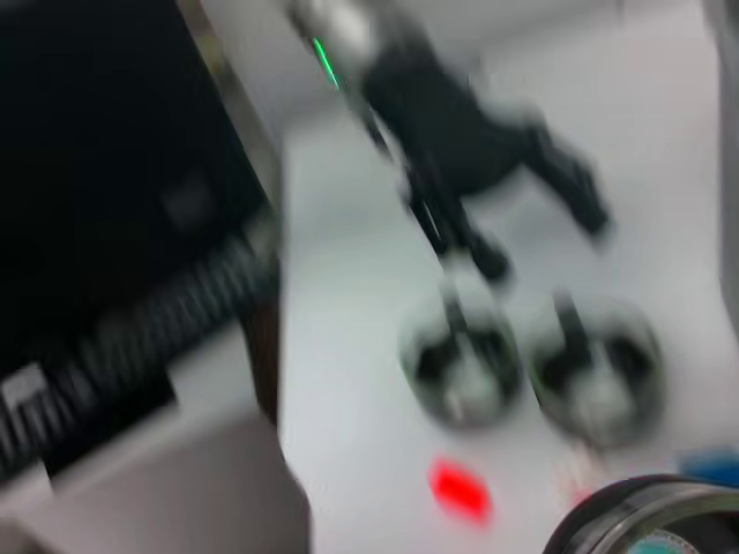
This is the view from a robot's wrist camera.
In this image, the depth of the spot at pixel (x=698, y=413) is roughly 41.3 cm.
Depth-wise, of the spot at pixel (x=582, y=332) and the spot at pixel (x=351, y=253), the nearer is the spot at pixel (x=582, y=332).
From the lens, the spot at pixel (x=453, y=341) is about 46.3 cm away.
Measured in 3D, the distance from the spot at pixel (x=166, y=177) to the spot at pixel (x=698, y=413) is 53.3 cm.
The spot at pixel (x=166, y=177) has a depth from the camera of 71.4 cm.
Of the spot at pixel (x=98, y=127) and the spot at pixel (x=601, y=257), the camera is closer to the spot at pixel (x=601, y=257).
